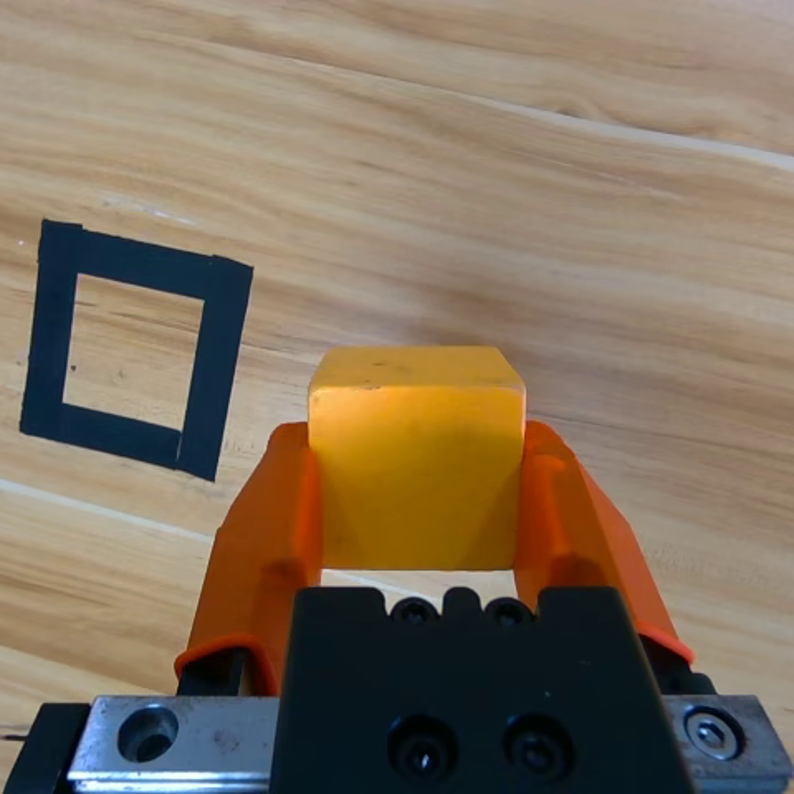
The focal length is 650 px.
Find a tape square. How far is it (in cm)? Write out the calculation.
Position in the image: (134, 346)
Edges: (106, 452), (152, 244)
Apparent size = √((152 - 106)² + (452 - 244)²) = 213 px
True size ≈ 10.1 cm
Distance = focal length × true size / apparent size = 650 × 10.1 / 213 = 30.8 cm
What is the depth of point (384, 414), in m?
0.125
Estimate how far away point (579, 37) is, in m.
0.253
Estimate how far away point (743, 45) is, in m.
0.246
